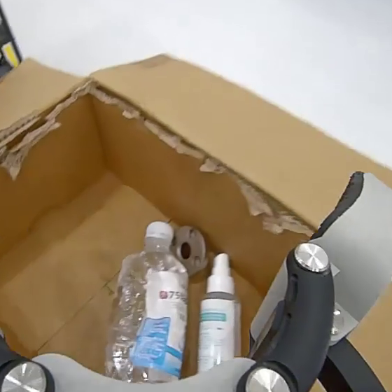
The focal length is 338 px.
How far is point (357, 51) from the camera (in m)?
1.63
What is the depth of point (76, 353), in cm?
33.8
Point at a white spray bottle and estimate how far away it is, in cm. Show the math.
Location: (217, 321)
Edge pixels: (199, 312), (240, 314)
Apparent span = √((240 − 199)² + (314 − 312)²) = 41 px
Physical span ≈ 4.0 cm
Distance = focal length × physical span / apparent span = 338 × 4.0 / 41 = 33.0 cm
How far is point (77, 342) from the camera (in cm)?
34.3
